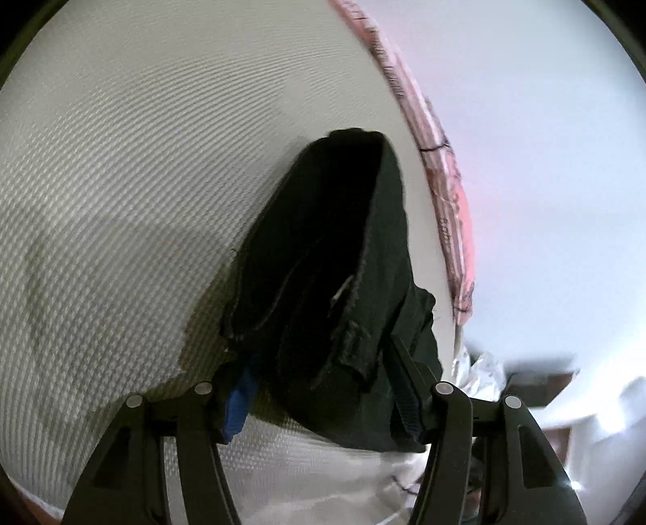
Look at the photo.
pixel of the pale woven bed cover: 140,181
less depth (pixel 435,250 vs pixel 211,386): Pixel 211,386.
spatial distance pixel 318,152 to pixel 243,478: 198 mm.
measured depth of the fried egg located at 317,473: No fried egg visible.
